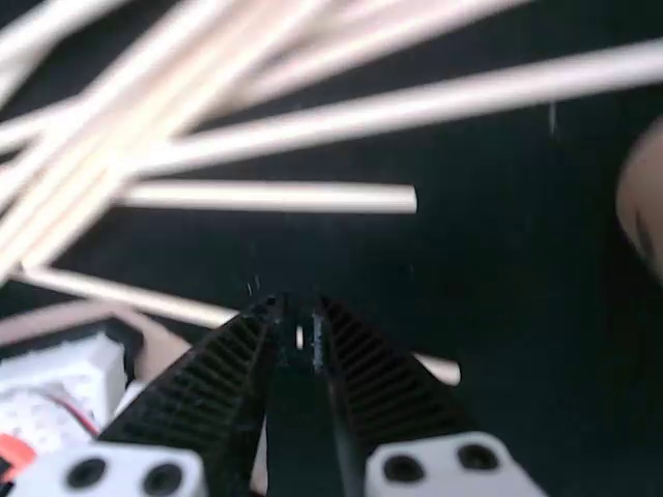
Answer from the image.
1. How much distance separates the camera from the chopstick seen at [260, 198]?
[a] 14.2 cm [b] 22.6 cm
a
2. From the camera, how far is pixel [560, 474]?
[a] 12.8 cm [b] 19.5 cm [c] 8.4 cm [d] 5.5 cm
b
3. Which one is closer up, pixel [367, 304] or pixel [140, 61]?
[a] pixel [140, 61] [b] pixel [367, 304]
a
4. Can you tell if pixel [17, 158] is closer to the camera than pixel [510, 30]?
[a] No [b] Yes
a
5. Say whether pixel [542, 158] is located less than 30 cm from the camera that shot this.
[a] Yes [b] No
a
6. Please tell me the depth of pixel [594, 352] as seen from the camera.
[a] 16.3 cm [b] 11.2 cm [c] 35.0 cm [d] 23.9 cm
a
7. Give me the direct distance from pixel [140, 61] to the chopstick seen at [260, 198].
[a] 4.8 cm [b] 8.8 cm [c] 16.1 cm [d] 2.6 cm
a
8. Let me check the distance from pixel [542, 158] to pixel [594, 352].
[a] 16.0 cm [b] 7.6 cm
b
